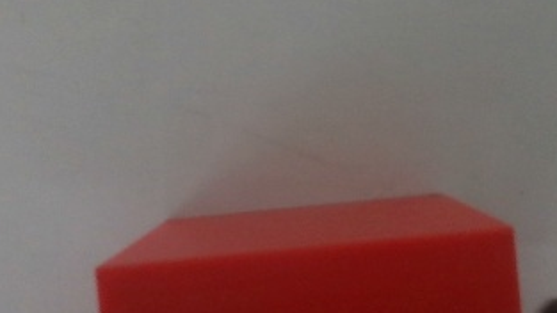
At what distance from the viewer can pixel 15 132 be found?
0.491ft

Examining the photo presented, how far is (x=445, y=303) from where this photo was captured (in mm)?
101

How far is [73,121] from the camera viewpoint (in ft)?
0.489

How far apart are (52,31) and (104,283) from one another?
64mm

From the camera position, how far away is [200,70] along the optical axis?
148 mm

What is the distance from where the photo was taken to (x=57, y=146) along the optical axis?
14.9cm

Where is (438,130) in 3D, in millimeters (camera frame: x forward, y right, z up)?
(146, 29, 5)

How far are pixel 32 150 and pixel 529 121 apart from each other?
91mm

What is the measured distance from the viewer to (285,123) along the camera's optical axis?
0.483ft

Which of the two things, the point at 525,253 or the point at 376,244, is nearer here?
the point at 376,244

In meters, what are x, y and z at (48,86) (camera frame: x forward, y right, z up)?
(0.149, -0.042, 0.013)

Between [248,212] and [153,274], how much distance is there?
0.156 ft

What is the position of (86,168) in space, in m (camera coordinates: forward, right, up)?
(0.149, -0.035, -0.002)

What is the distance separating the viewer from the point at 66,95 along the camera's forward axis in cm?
14.9

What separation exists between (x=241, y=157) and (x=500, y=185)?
48mm

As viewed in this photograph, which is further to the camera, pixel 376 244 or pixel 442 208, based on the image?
pixel 442 208

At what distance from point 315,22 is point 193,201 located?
0.040 metres

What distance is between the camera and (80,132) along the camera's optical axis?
149 mm

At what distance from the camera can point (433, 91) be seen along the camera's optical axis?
14.6cm
